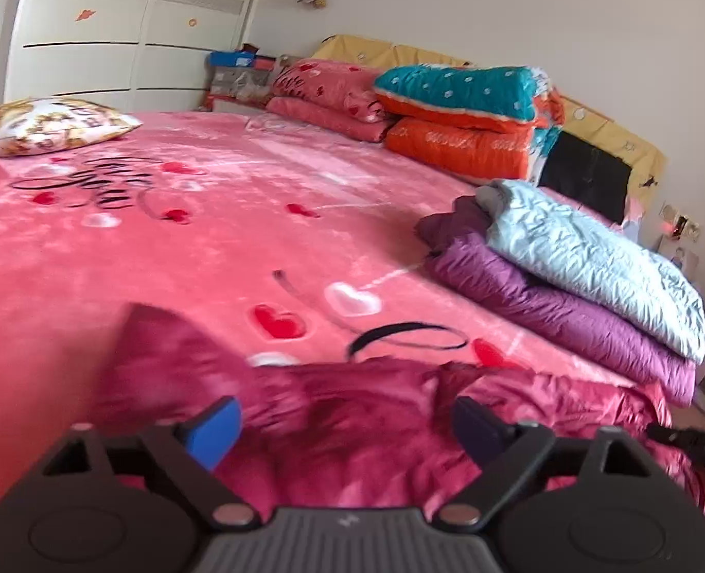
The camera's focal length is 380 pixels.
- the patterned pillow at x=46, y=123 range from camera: 48.2 cm.
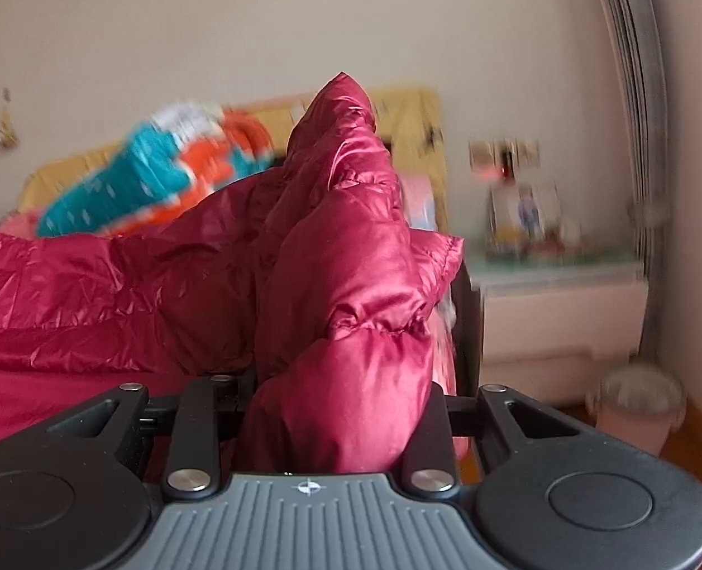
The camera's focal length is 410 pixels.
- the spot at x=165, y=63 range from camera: 130.8 cm.
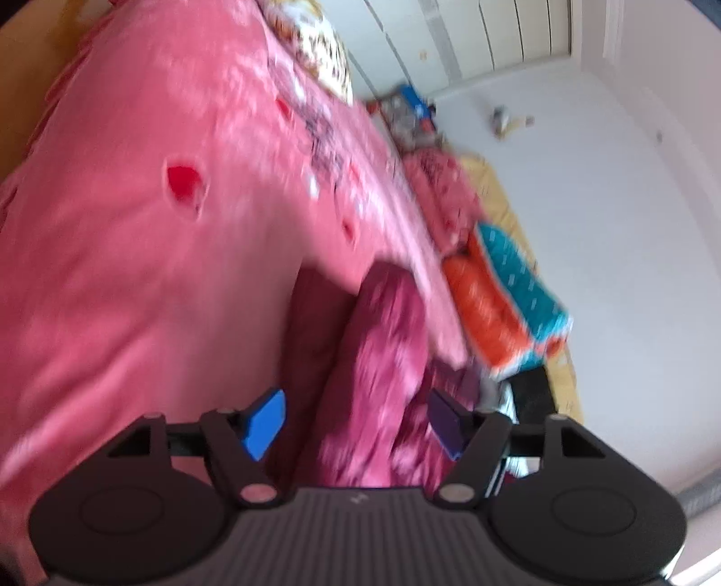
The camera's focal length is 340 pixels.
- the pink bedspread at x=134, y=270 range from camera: 15.4 cm.
